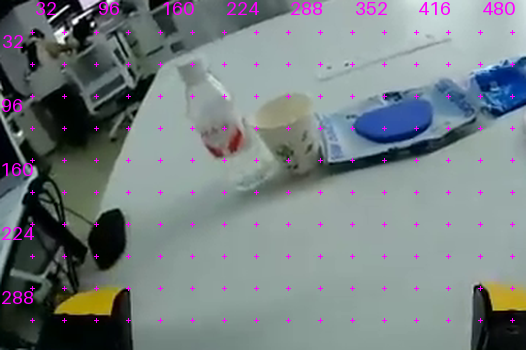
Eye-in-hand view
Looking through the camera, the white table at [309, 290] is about 0.26 m away.
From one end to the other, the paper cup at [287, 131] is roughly 0.09 m.
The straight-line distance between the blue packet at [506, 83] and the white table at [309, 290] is 0.40 m.
